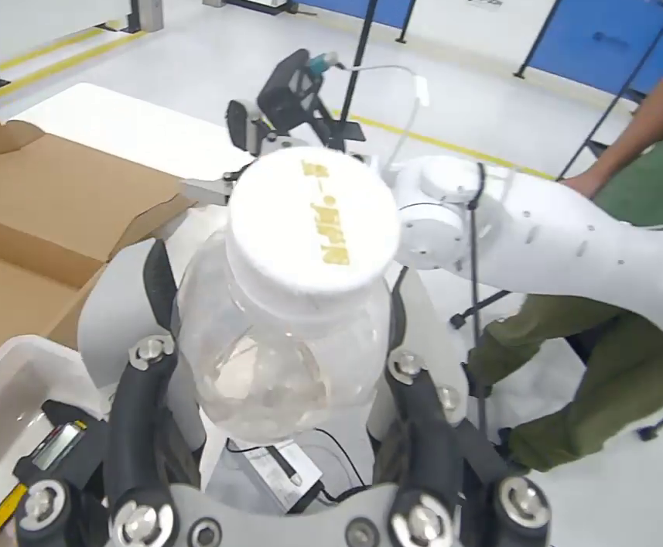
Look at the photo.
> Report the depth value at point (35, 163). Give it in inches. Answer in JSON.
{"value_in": 20.6}
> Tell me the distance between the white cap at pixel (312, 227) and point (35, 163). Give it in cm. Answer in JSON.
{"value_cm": 65.8}
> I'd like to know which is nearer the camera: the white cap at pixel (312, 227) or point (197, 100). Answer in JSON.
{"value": "white cap at pixel (312, 227)"}
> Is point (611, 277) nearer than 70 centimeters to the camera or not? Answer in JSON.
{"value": true}
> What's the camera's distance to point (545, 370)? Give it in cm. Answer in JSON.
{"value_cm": 152.5}
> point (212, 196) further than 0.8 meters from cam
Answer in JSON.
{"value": false}
